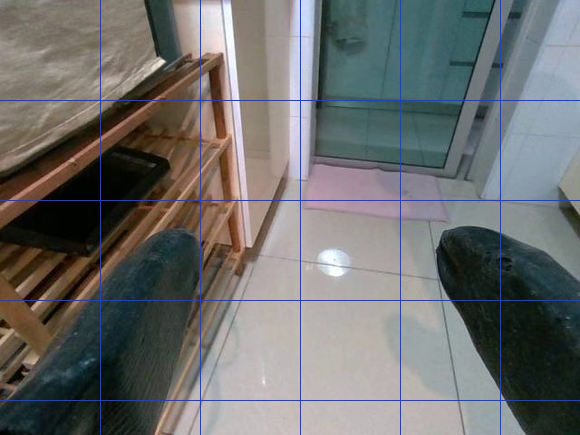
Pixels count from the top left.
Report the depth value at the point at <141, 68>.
Roughly 518 millimetres.
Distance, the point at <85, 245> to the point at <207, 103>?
Somewhere around 422 millimetres.
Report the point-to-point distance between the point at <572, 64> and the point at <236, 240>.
About 1090 millimetres apart.
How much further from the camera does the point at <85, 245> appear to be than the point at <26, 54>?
The point at <85, 245> sits 172 millimetres further back.
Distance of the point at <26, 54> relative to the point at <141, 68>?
Looks like 185 millimetres.
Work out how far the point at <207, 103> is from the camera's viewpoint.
Somewhere near 802 millimetres.
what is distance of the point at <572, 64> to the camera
1033 millimetres or so.
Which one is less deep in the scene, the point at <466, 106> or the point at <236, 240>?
It looks like the point at <236, 240> is nearer.
